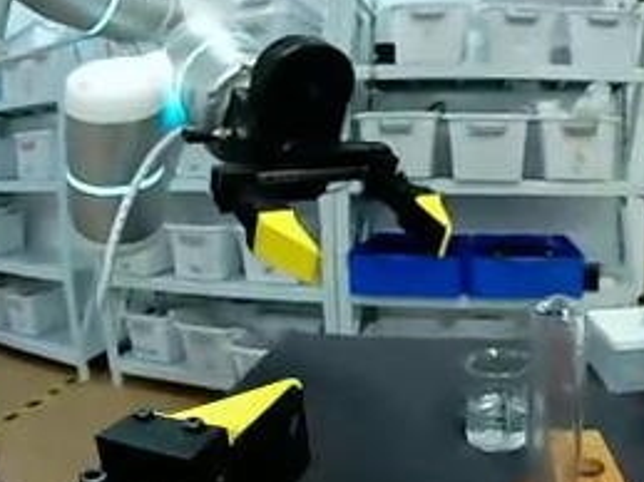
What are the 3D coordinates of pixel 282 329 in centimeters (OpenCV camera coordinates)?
(-18.1, 37.1, 223.4)

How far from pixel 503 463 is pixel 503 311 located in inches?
69.32

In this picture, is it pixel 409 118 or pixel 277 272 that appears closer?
pixel 409 118

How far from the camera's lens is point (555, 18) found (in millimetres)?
1690

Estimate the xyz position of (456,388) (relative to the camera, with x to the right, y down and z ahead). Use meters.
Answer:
(0.148, 0.173, 0.580)

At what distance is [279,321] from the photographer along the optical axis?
7.516 feet

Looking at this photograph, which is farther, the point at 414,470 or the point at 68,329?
the point at 68,329

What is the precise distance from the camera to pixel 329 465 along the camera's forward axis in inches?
17.37

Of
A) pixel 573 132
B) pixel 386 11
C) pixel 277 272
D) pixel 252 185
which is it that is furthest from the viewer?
pixel 386 11

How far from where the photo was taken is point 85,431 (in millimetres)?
1957

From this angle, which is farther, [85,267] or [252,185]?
[85,267]

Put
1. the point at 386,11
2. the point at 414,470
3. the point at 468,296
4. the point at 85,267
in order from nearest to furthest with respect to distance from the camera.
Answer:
the point at 414,470 → the point at 468,296 → the point at 386,11 → the point at 85,267

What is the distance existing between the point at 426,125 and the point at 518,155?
336 millimetres

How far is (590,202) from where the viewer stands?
214.2 cm

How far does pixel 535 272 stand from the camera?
1.693 metres

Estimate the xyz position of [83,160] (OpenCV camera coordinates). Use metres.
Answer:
(-0.215, -0.063, 0.425)

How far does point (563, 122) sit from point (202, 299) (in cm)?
183.1

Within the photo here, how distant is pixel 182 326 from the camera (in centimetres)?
224.0

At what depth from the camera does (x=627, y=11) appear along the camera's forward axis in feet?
4.994

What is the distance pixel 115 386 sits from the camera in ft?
7.913

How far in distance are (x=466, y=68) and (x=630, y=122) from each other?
0.801 meters

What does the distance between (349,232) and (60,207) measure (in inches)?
56.68

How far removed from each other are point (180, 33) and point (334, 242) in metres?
1.497
